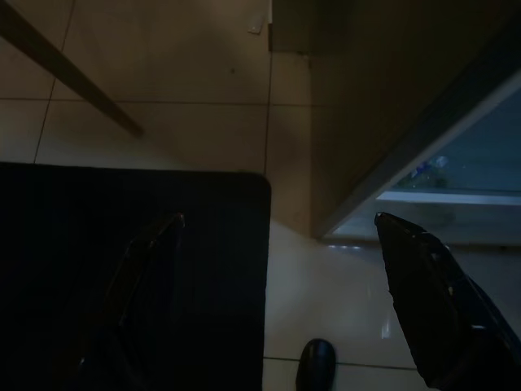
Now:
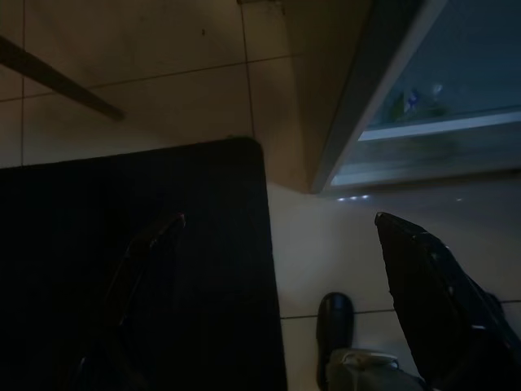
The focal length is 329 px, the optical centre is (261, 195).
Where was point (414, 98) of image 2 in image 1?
[422, 167]
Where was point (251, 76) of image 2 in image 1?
[270, 118]
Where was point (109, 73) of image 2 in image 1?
[137, 92]
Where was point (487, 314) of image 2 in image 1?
on the gripper
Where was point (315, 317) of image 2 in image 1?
[297, 361]
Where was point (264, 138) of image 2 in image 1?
[274, 178]
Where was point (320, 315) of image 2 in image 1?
[302, 360]
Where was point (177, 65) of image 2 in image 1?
[202, 96]
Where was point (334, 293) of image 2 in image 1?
[319, 340]
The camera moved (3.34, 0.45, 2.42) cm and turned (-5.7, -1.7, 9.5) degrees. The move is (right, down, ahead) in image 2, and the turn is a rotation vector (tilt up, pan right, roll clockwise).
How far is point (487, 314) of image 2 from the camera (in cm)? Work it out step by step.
Same point in image 1: it moves with the camera, so can't triangulate
Estimated depth ≈ 6.6 cm
